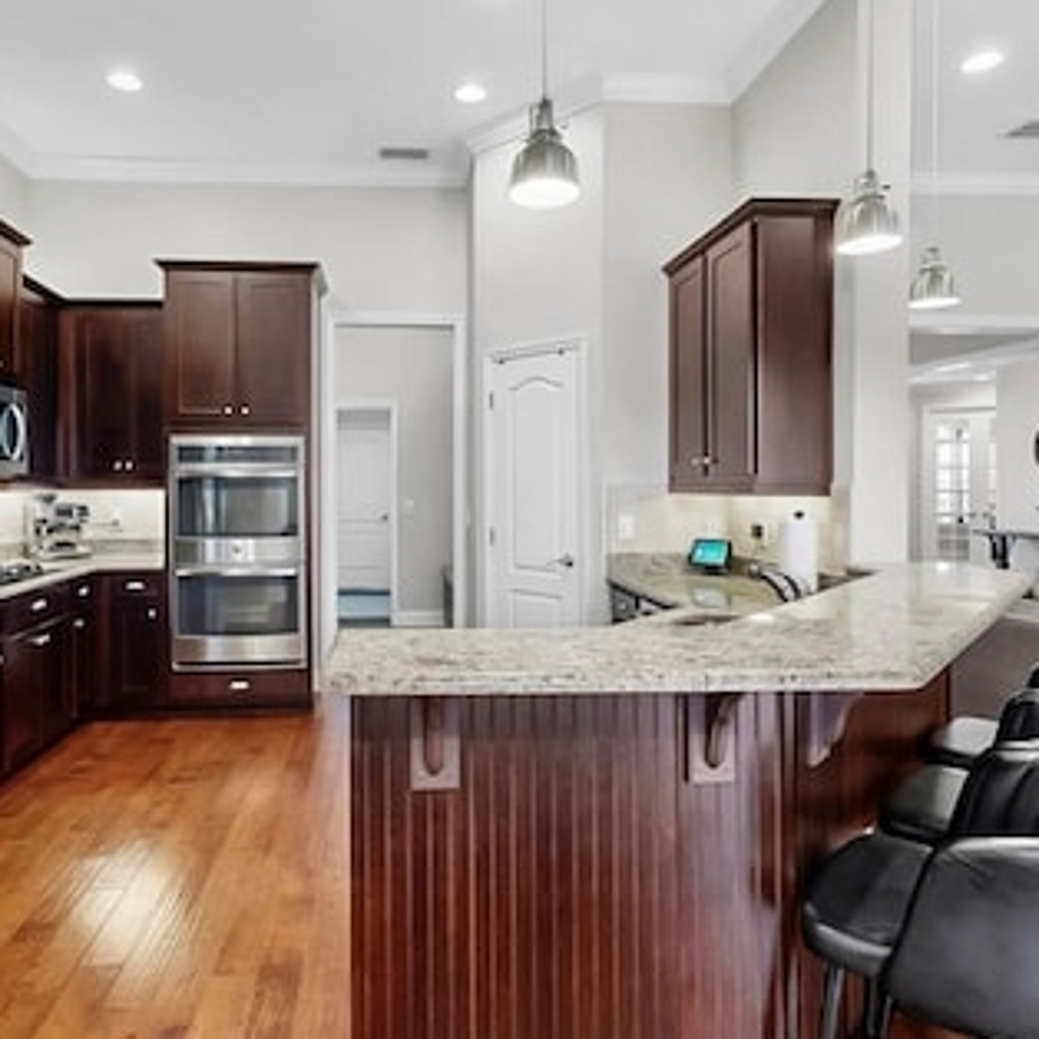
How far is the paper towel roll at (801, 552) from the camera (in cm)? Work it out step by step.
Edges: (797, 510), (799, 593)
True size: about 34.5 cm
Size in pixels = sqrt((799 - 797)^2 + (593 - 510)^2) = 83 px
Focal length: about 840 px
Depth = focal length * true size / size in pixels = 840 * 34.5 / 83 = 349.2 cm
